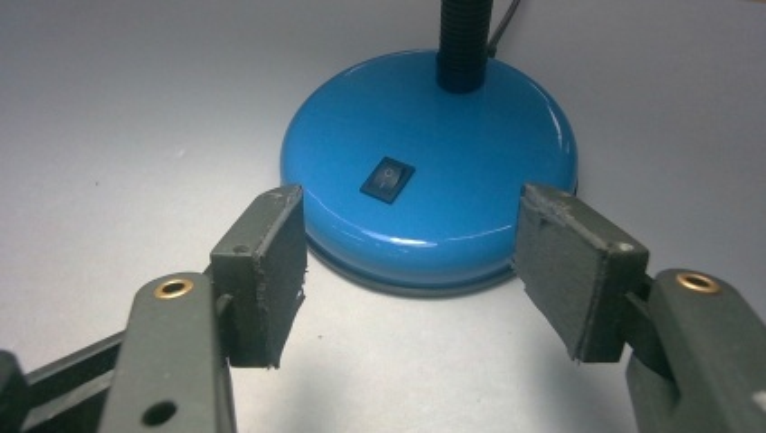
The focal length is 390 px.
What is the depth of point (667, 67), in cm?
23.0
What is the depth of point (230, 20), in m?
0.298
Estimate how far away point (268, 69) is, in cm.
25.9
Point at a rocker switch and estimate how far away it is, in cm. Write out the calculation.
Position in the image: (387, 177)
Edge pixels: (374, 171), (400, 188)
Size in pixels = sqrt((400 - 374)**2 + (188 - 171)**2) = 31 px
Real size ~ 1.3 cm
Depth = focal length * real size / size in pixels = 390 * 1.3 / 31 = 16.4 cm
